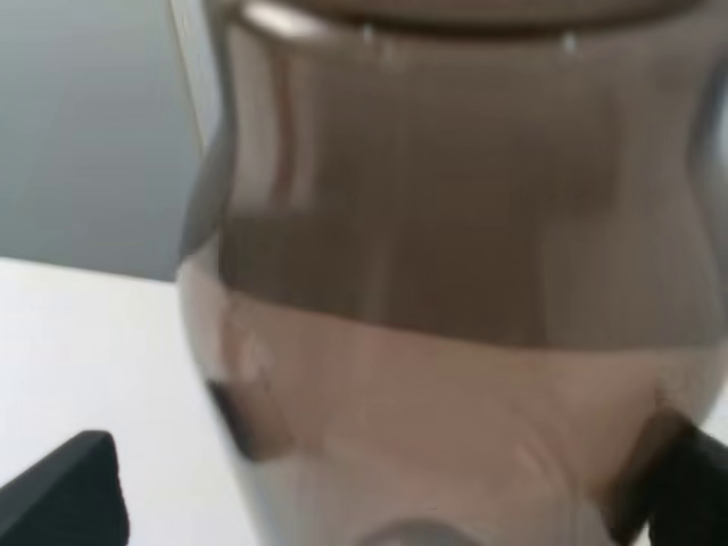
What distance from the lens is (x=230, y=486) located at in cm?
24.9

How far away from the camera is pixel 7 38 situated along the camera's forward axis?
15.30 inches

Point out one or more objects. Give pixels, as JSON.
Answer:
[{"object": "bottle", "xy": [456, 283]}]

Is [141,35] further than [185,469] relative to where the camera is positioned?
Yes

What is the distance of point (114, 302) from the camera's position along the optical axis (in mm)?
304

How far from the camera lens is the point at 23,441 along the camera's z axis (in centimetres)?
25.9

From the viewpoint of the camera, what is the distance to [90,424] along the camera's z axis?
10.38 inches

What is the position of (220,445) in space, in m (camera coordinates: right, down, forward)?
(-0.055, 0.064, 0.259)

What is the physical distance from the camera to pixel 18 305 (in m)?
0.303

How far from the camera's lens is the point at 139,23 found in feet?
1.207

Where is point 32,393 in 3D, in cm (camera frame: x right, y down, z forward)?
(-13.0, 4.6, 27.3)

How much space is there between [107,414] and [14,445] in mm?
34

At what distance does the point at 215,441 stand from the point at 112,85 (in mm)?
233

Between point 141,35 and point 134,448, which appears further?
point 141,35

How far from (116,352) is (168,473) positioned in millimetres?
63

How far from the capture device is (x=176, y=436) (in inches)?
10.23

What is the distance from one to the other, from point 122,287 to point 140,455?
0.281ft
